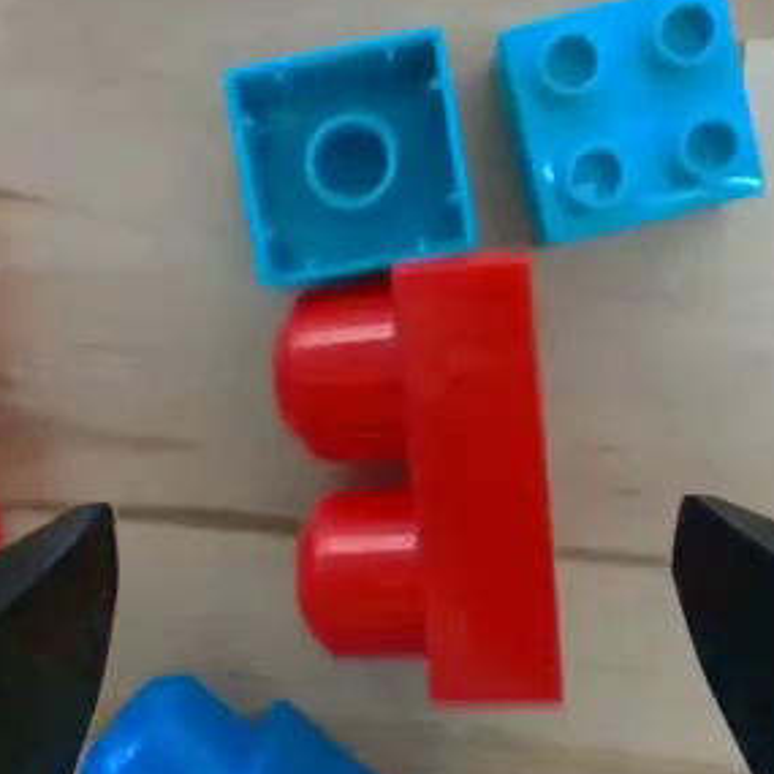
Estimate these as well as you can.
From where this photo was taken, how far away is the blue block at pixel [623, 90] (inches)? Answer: About 4.9 inches.
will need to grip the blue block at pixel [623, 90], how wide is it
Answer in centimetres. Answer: 3.2 centimetres wide.
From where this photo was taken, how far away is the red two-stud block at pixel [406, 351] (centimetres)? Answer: It's about 12.0 centimetres away.
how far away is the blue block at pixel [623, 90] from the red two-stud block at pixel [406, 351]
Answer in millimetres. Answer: Approximately 49 millimetres.
